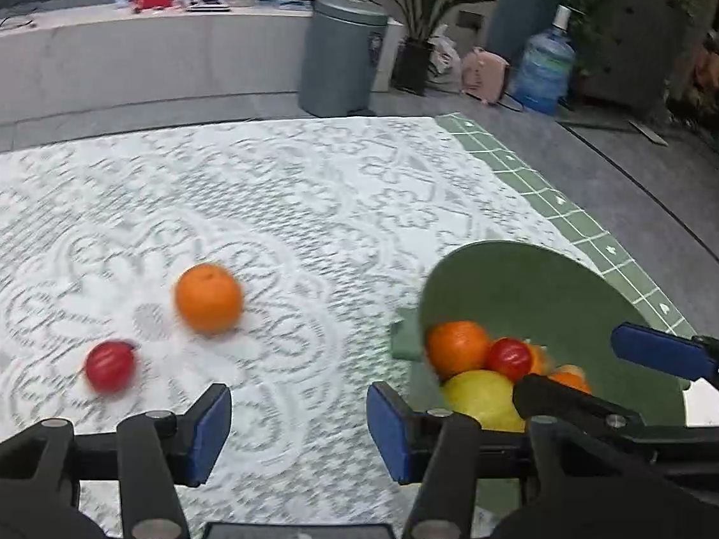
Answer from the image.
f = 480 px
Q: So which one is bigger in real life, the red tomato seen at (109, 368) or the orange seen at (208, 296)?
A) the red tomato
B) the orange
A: B) the orange
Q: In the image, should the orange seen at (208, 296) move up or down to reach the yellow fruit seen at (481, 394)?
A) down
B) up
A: A) down
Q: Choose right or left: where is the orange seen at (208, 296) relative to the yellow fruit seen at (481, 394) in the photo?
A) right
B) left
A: B) left
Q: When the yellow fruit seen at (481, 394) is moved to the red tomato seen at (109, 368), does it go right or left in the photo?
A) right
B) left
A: B) left
